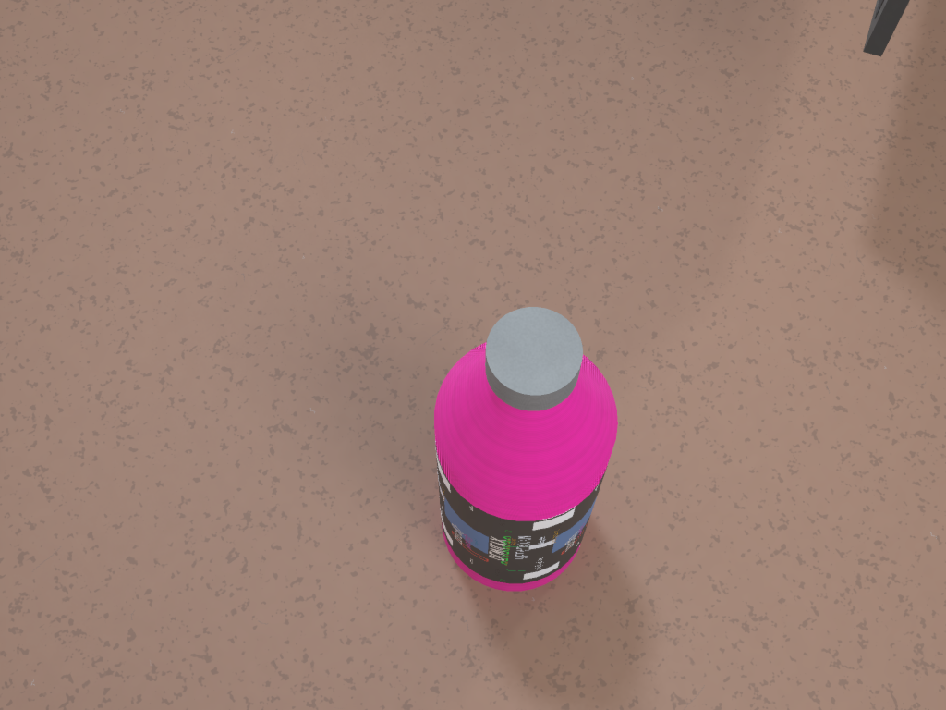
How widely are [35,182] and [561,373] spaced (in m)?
0.368

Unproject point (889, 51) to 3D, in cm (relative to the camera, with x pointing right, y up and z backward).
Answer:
(23.1, 16.9, -63.2)

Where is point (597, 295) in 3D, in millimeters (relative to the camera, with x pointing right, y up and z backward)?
(62, 30, -568)

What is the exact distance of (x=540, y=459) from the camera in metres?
0.375

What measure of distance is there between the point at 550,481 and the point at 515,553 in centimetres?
7.3

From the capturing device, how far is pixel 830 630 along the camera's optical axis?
1.639ft

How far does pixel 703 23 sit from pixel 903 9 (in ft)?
0.608

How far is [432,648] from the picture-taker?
49.6 centimetres

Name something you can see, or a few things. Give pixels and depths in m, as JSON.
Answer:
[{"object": "bottle", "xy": [522, 450], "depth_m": 0.373}]

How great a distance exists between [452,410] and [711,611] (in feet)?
0.609

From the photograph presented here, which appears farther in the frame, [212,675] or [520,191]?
[520,191]

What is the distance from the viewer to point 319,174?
59.7 centimetres

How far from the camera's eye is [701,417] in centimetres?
54.1

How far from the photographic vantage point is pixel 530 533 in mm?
420

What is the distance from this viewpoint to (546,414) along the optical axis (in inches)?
14.33

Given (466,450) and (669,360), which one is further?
(669,360)

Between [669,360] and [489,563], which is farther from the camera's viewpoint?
[669,360]

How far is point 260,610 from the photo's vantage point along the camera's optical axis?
502 mm
